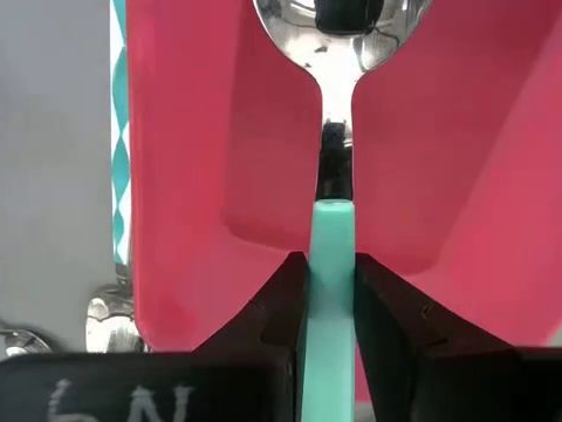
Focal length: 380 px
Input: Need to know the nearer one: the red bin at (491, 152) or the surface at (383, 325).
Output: the surface at (383, 325)
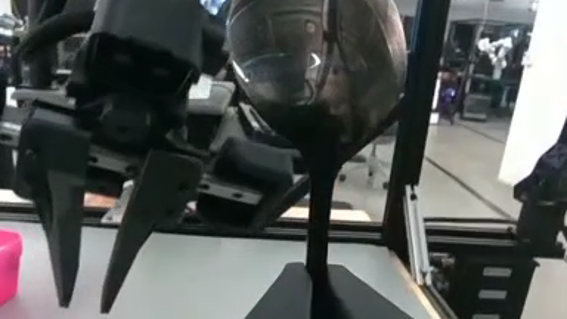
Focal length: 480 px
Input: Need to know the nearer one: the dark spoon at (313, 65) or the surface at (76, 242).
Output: the dark spoon at (313, 65)
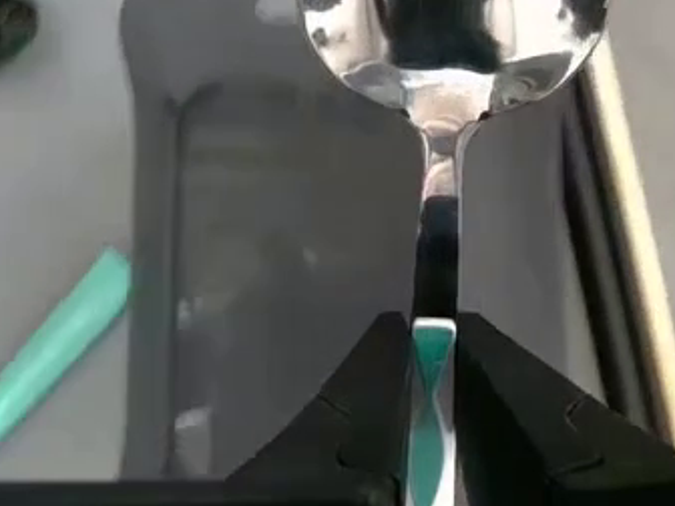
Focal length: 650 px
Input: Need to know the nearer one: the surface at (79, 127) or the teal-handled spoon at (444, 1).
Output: the teal-handled spoon at (444, 1)
